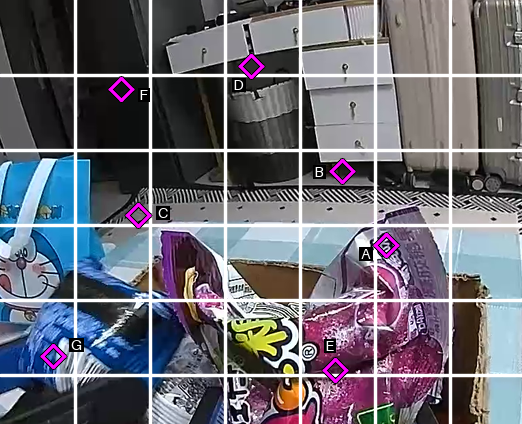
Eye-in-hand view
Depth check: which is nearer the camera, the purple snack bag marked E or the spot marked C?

purple snack bag marked E

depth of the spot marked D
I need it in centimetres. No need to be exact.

214

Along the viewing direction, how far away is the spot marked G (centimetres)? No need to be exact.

14

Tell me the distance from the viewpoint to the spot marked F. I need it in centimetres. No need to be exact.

228

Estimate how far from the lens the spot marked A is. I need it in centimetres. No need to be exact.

11

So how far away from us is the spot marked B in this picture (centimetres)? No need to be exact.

206

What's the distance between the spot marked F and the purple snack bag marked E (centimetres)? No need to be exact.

245

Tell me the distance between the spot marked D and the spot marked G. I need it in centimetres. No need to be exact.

216

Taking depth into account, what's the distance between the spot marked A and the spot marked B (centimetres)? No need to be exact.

199

